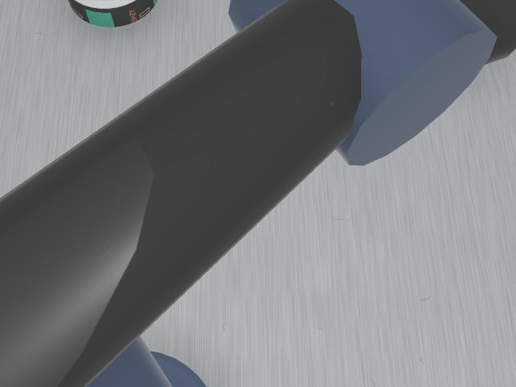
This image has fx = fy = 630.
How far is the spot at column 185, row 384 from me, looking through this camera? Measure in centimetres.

41.6 centimeters

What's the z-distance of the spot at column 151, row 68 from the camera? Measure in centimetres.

55.6 centimeters

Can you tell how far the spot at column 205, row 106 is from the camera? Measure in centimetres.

22.5 centimeters

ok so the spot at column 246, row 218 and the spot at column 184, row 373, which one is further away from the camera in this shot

the spot at column 184, row 373

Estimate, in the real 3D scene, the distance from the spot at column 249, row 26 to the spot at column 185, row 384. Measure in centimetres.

25.0 centimeters

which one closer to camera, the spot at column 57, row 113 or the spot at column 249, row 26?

the spot at column 249, row 26

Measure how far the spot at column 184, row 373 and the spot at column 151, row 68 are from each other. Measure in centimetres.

27.2 centimeters

